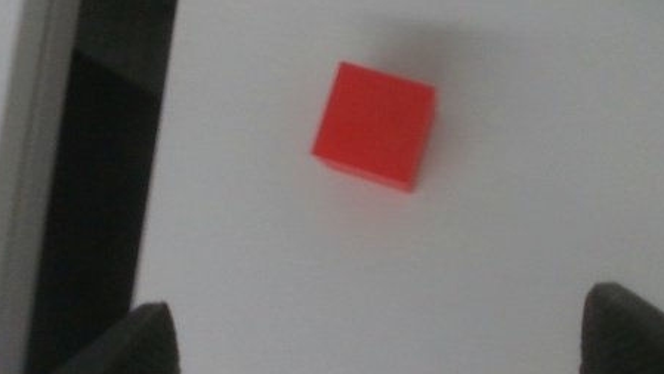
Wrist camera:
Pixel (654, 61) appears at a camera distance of 34.9 centimetres.
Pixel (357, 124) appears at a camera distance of 32.2 centimetres.
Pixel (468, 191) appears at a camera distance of 35.8 centimetres.
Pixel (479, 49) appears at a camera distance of 36.8 centimetres.
